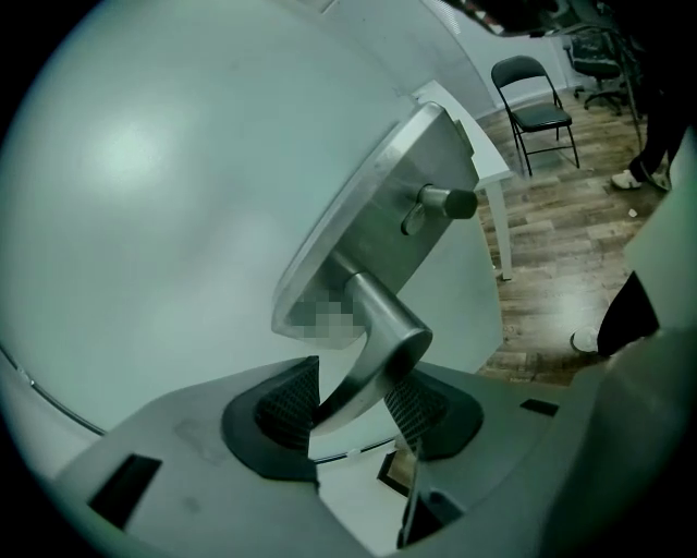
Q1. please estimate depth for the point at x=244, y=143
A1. 43.7 cm

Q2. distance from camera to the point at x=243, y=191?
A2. 44.8 cm

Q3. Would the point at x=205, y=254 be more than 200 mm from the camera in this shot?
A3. yes

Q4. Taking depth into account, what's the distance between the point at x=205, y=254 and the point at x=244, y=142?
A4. 43.7 cm

